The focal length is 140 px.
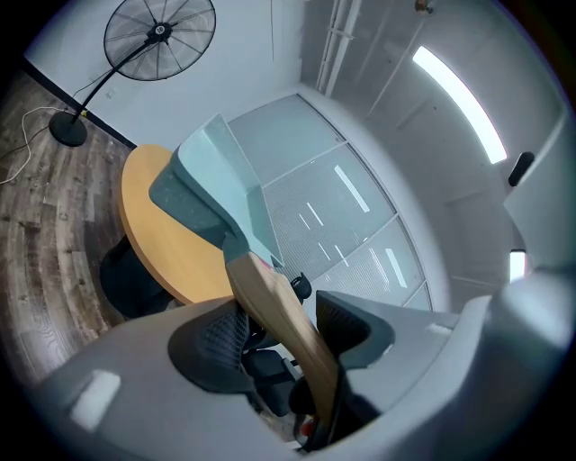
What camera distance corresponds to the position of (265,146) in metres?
1.463

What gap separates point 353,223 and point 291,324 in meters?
1.545

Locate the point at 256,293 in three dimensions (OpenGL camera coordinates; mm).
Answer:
(-17, -34, -68)

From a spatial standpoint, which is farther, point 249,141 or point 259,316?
point 249,141

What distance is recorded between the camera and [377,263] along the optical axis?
1390 millimetres

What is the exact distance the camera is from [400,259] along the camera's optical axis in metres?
1.413

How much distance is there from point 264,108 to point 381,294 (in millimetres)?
2895

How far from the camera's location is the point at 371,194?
1.474m

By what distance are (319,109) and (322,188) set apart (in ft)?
4.266

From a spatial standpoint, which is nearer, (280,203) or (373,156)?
(280,203)

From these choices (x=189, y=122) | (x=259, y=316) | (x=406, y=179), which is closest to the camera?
(x=259, y=316)

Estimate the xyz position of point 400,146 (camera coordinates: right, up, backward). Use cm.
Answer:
(178.9, 132.8, -159.5)

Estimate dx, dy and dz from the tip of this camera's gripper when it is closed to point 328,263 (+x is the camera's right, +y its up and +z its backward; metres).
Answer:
(0.421, -0.302, -1.253)

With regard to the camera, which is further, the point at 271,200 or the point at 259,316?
the point at 271,200

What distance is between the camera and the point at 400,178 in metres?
1.549

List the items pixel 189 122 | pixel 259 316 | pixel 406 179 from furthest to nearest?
pixel 406 179, pixel 189 122, pixel 259 316

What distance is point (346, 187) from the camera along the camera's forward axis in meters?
1.462

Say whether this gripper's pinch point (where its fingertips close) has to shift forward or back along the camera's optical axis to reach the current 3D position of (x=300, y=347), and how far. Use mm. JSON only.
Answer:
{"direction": "back", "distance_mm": 53}

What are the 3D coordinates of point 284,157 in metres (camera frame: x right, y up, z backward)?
(-0.034, 0.838, -1.462)

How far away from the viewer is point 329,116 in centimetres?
158.5

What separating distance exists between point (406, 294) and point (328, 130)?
245.3 cm

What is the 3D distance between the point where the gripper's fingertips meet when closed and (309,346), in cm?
5.3

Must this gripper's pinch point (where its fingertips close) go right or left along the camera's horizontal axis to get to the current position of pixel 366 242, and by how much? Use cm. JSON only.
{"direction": "right", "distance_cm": 88.3}

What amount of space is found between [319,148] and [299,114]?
0.631m

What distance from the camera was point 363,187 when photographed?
4.847ft

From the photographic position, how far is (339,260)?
1.371 meters

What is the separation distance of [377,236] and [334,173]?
0.896m
